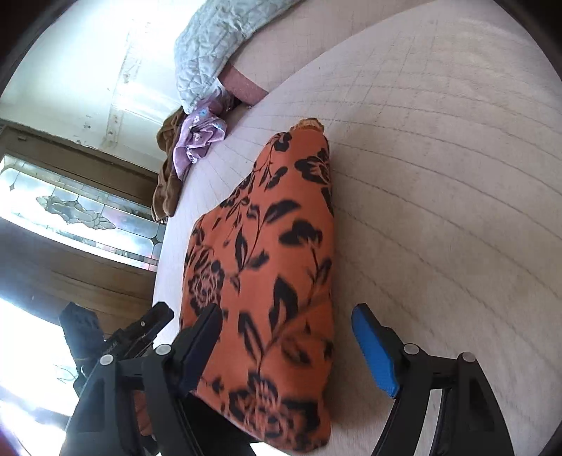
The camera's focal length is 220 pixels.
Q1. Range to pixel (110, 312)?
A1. 804 mm

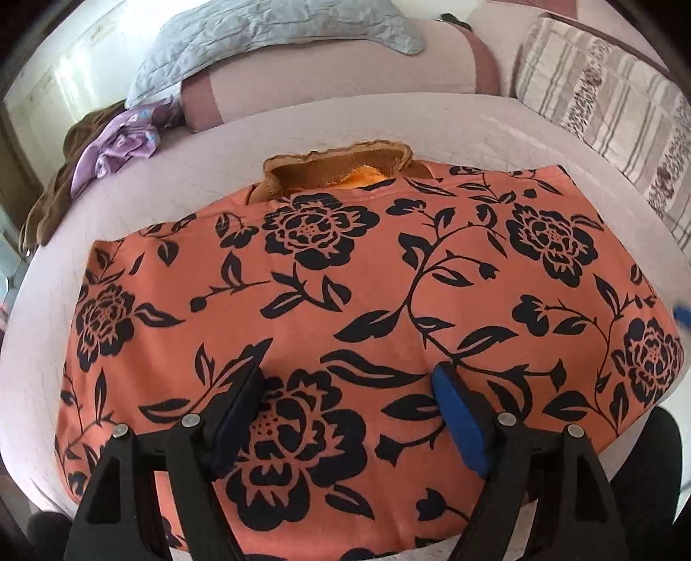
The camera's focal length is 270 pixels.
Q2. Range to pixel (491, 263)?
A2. 138 mm

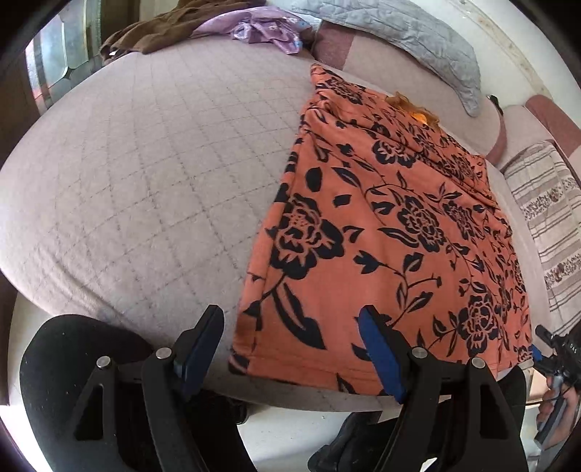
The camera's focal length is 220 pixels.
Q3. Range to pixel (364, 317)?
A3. 102 mm

